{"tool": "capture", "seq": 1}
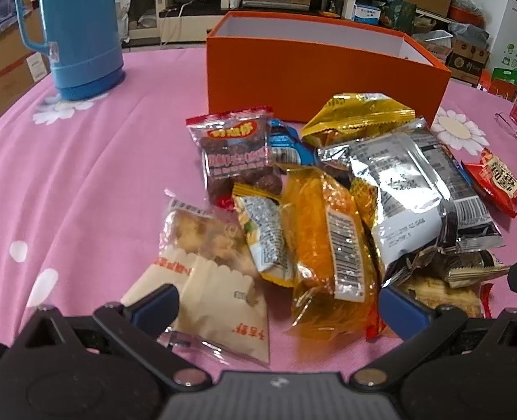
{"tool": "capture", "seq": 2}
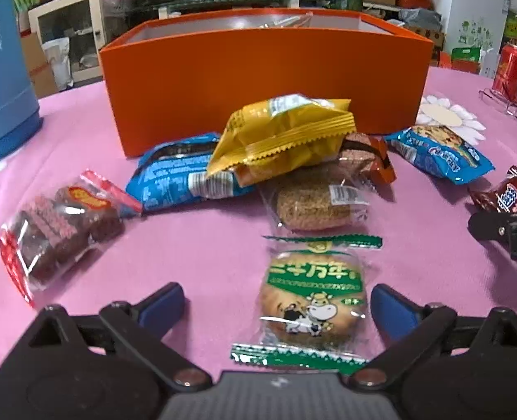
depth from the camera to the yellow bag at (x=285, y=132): 160 mm
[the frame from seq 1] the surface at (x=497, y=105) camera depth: 479 mm
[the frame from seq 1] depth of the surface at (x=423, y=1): 1275 mm
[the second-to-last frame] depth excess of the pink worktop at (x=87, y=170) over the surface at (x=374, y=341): 99 mm
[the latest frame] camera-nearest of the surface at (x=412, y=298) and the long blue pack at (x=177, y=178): the surface at (x=412, y=298)
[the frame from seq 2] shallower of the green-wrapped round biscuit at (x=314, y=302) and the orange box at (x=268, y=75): the green-wrapped round biscuit
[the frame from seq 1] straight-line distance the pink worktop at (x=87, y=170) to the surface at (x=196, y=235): 169 mm
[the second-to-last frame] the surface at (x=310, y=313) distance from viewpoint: 138 mm
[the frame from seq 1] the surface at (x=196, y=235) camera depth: 183 mm
